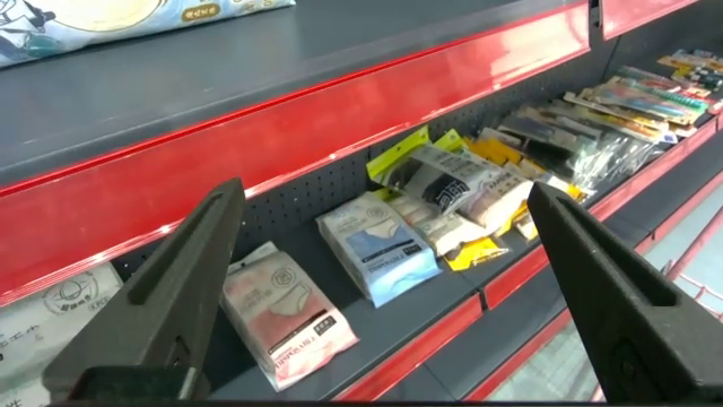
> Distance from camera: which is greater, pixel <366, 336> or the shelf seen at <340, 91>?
pixel <366, 336>
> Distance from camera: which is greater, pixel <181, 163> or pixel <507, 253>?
pixel <507, 253>
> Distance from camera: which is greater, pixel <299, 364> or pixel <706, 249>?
pixel <706, 249>
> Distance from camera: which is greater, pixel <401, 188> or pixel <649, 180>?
pixel <649, 180>
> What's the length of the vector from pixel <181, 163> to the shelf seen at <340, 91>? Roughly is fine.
around 0.09m
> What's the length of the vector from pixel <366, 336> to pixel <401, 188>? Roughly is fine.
around 0.27m
